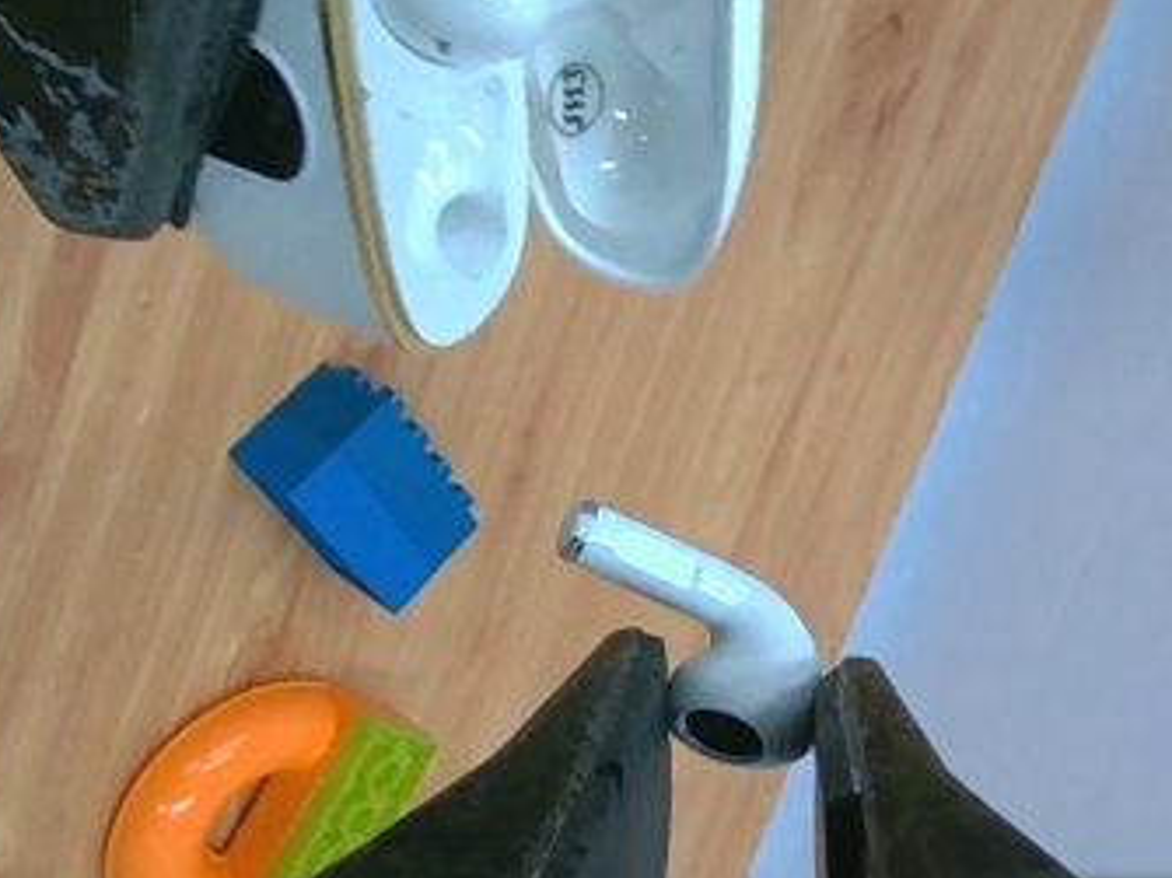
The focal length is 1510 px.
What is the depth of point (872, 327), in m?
0.651
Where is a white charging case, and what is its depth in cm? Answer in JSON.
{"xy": [572, 127], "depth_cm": 13.8}
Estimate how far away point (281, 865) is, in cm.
47.2
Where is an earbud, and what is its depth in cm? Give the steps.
Location: (746, 683)
Edge pixels: (640, 522), (792, 761)
Apparent size = √((792 − 640)² + (761 − 522)²) = 283 px
True size ≈ 2.6 cm
Distance from the camera = focal length × true size / apparent size = 1510 × 2.6 / 283 = 13.9 cm
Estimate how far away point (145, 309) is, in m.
0.386
